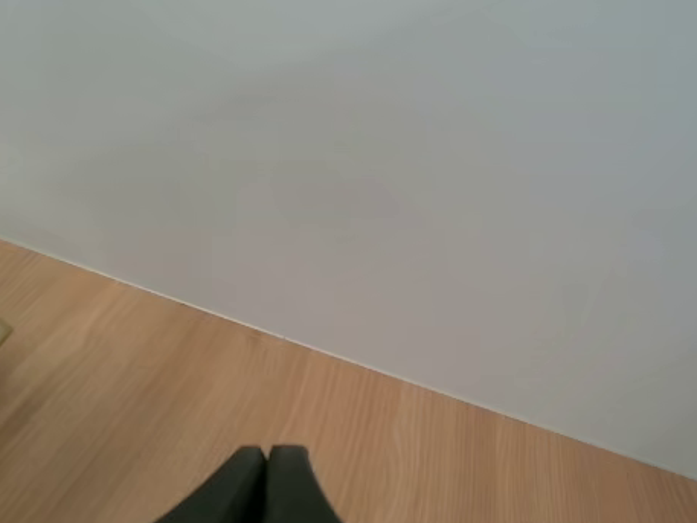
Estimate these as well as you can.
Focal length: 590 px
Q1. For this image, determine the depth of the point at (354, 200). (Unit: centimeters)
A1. 43.3

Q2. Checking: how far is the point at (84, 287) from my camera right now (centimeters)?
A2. 49.4

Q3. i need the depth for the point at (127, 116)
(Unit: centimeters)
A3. 43.8

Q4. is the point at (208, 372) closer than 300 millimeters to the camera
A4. No

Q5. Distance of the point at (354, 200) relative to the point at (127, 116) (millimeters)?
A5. 177

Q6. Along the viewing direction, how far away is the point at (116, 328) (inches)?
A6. 18.2

